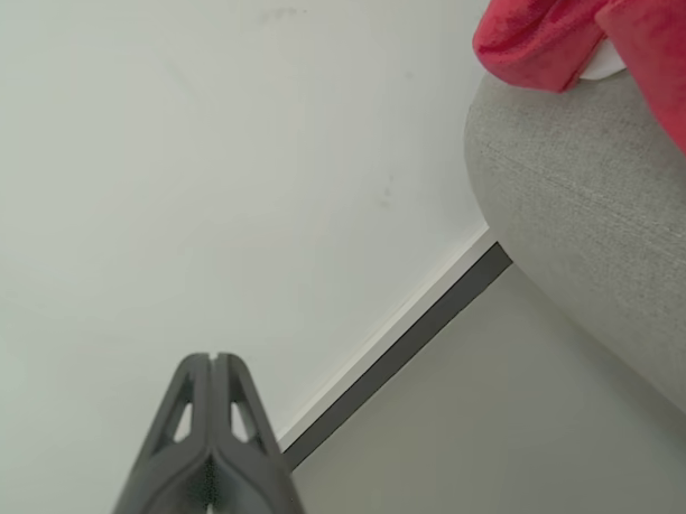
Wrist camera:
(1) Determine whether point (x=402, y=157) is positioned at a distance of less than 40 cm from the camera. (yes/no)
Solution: No
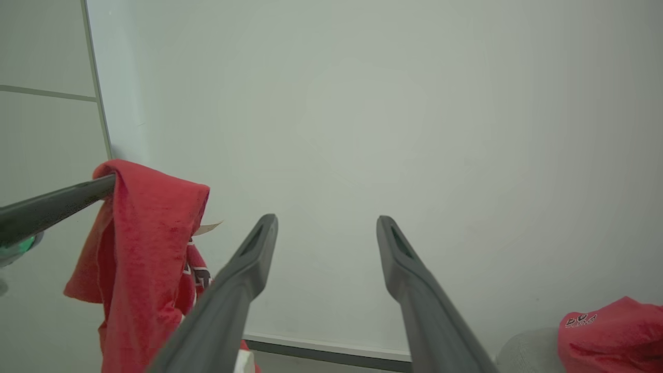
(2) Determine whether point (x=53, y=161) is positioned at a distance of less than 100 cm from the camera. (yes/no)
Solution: Yes
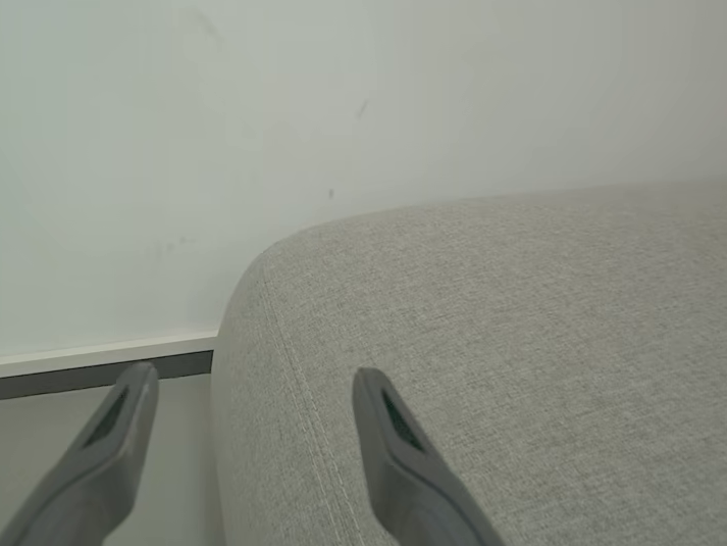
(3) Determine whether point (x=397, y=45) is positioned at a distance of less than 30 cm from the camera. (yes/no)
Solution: No
